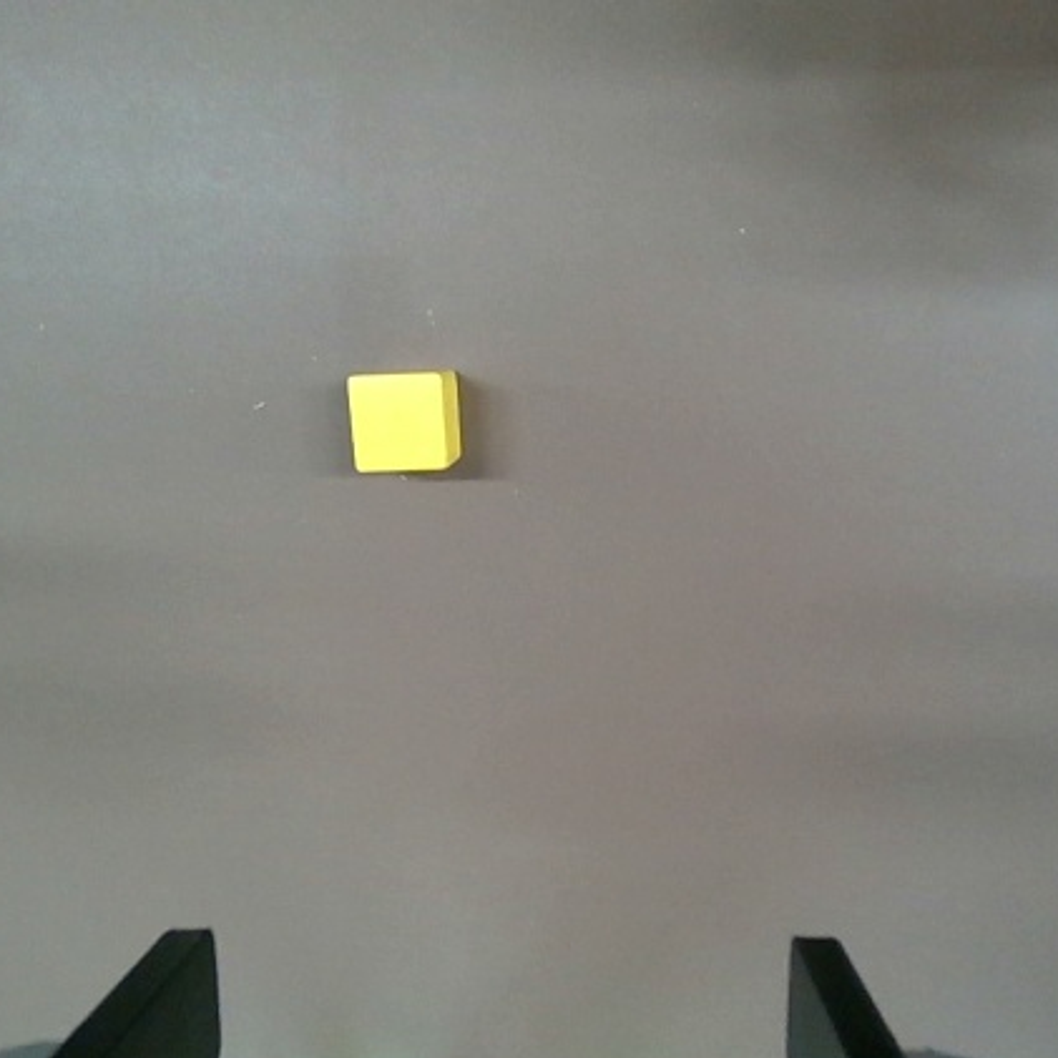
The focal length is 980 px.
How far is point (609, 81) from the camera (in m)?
0.499
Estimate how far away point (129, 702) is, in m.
0.611
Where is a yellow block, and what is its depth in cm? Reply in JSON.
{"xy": [405, 413], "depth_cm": 50.4}
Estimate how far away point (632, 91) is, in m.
0.500
